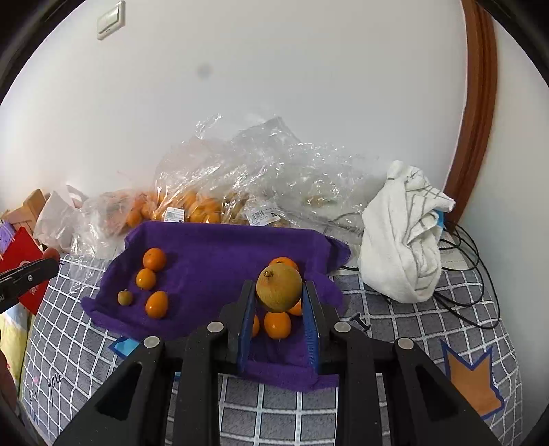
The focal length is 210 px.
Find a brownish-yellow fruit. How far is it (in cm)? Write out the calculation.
Location: (279, 282)
Opposite edges: (264, 269), (295, 304)
Size in the image = √((295 − 264)² + (304 − 269)²) = 47 px
Actual size ≈ 2.5 cm
Depth = focal length × actual size ÷ size in the image = 210 × 2.5 ÷ 47 = 11.2 cm
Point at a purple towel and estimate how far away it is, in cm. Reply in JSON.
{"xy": [210, 259], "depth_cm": 32.8}
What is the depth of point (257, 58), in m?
0.28
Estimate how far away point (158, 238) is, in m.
0.35
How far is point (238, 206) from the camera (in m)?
0.37
